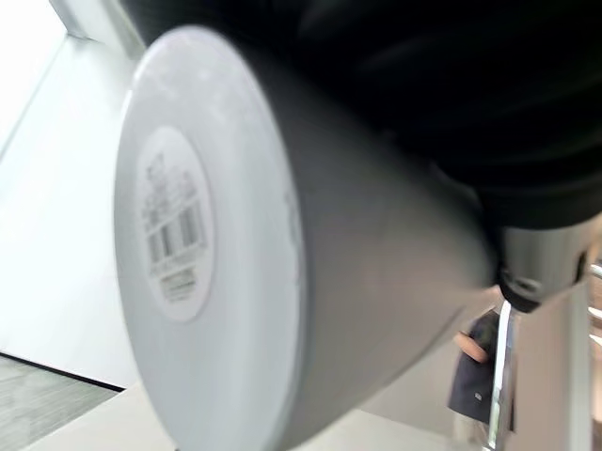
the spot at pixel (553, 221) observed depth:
3in
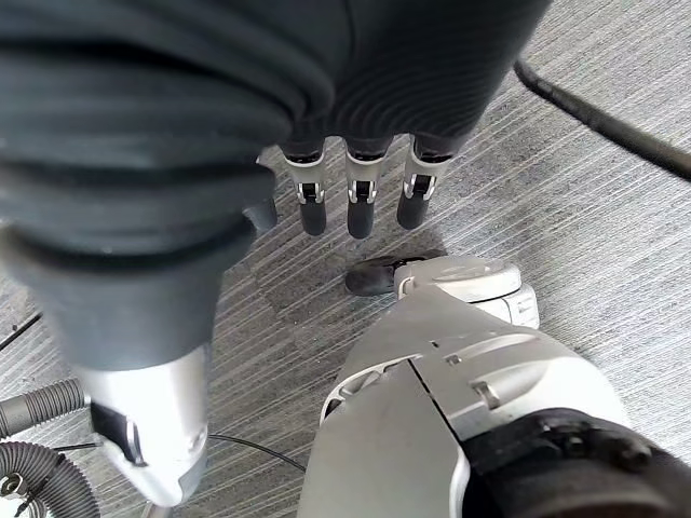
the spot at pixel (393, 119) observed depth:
3in
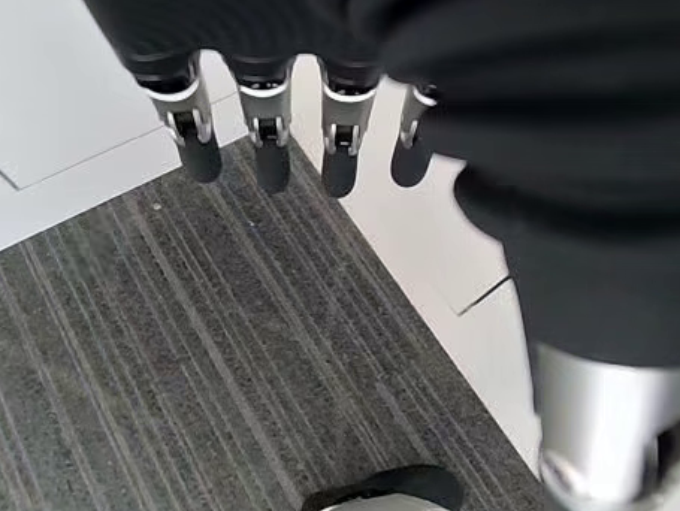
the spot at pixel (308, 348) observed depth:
25in
